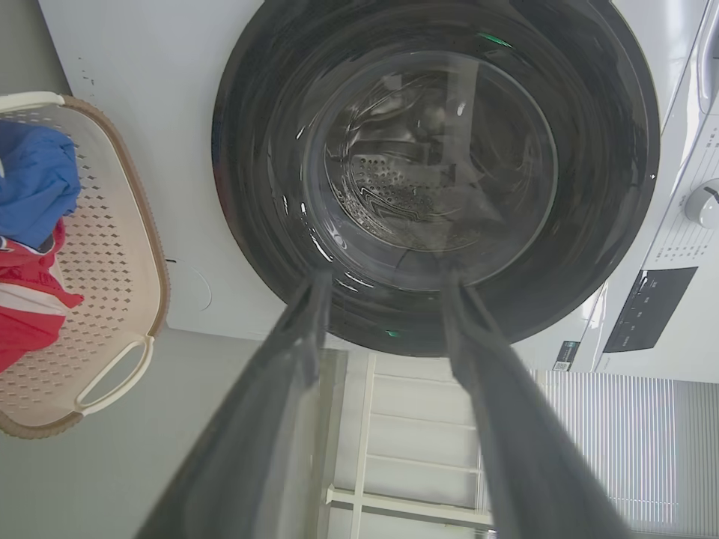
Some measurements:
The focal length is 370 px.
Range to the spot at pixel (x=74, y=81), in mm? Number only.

466

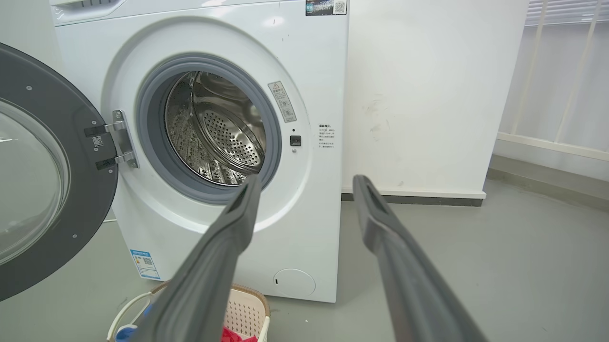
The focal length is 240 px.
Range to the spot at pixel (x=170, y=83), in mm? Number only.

520

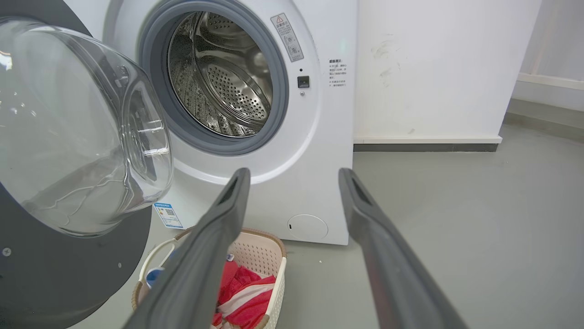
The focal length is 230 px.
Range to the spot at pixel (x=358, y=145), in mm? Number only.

1105

